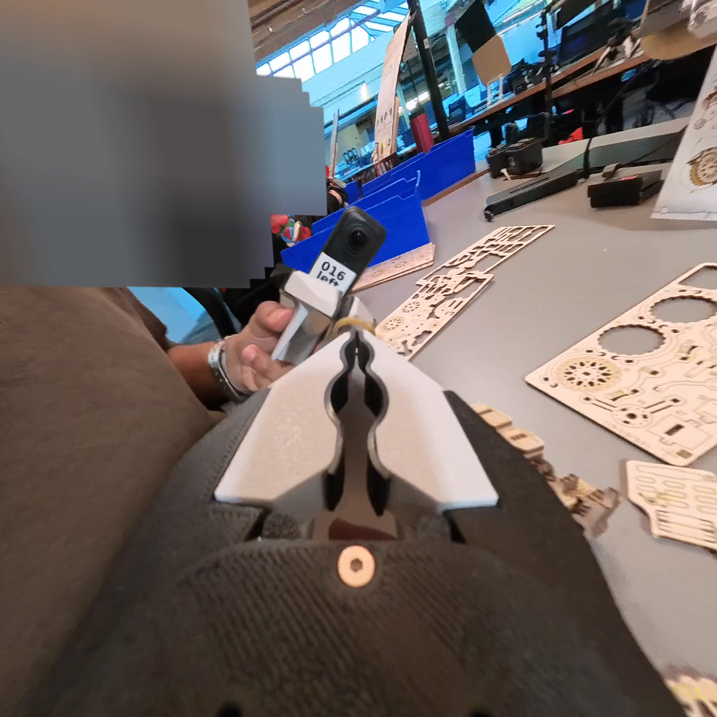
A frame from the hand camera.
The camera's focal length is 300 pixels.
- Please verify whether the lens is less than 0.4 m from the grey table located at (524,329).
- yep
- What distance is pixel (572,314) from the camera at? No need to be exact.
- Estimated at 0.25 m.
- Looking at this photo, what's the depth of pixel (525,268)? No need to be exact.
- Estimated at 0.34 m.
